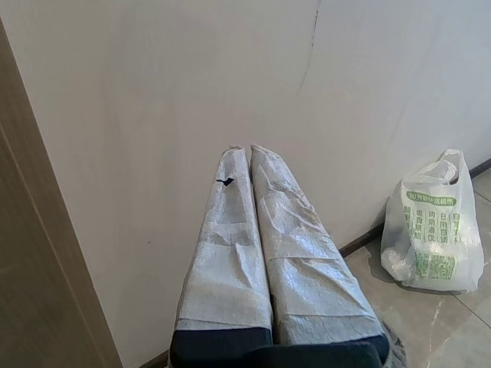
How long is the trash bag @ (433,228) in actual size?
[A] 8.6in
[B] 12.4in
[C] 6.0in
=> B
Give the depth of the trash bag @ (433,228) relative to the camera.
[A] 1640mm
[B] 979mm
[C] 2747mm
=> B
